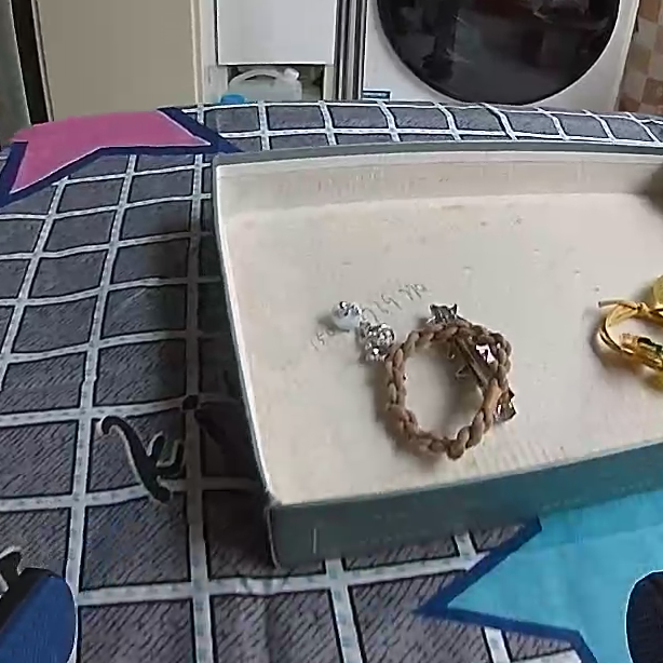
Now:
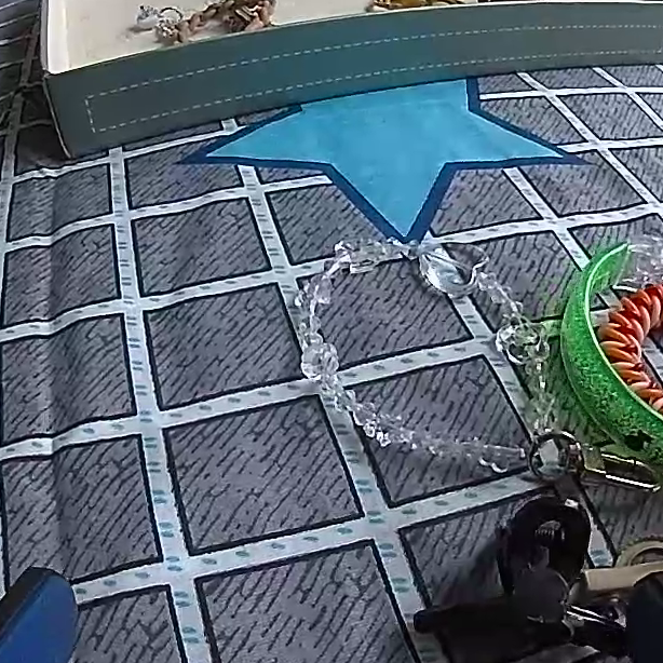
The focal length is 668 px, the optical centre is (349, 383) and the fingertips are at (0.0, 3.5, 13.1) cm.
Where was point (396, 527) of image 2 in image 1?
out of view
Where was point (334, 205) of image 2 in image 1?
out of view
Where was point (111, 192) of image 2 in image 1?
[342, 649]
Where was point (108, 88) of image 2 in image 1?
[342, 515]
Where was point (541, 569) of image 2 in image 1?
out of view
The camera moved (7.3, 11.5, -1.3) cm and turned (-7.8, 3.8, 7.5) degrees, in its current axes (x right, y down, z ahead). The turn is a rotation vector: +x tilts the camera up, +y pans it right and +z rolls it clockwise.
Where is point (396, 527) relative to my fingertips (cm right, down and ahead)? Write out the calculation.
In image 1: out of view, so can't triangulate
Depth: about 13.8 cm
Right of the camera = (x - centre x) * depth / focal length = (396 - 349) * 13.8 / 668 = 1.0 cm
Down from the camera = (y - centre y) * depth / focal length = (527 - 383) * 13.8 / 668 = 3.0 cm
From the fingertips = (right, down, depth) - fingertips = (1.0, 3.0, 13.8) - (0.0, 3.5, 13.1) = (1.0, -0.5, 0.7) cm
If I closed now, would that point be between the fingertips? maybe
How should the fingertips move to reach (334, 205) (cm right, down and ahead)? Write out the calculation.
In image 1: out of view, so can't triangulate
Depth: about 20.2 cm
Right of the camera = (x - centre x) * depth / focal length = (334 - 349) * 20.2 / 668 = -0.5 cm
Down from the camera = (y - centre y) * depth / focal length = (205 - 383) * 20.2 / 668 = -5.4 cm
From the fingertips = (right, down, depth) - fingertips = (-0.5, -5.4, 20.2) - (0.0, 3.5, 13.1) = (-0.5, -8.9, 7.1) cm
If I closed now, would that point be between the fingertips? no
